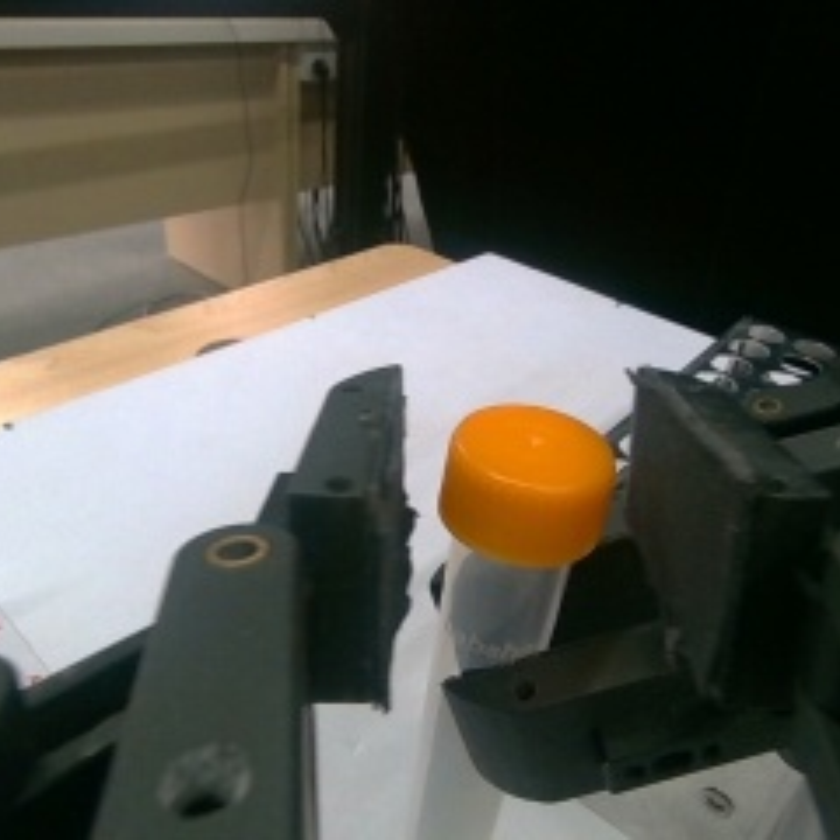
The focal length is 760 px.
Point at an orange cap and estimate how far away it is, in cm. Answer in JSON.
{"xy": [530, 463], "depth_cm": 9.1}
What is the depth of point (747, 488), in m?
0.072
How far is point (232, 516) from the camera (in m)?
0.334
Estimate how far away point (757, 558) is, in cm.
7.3
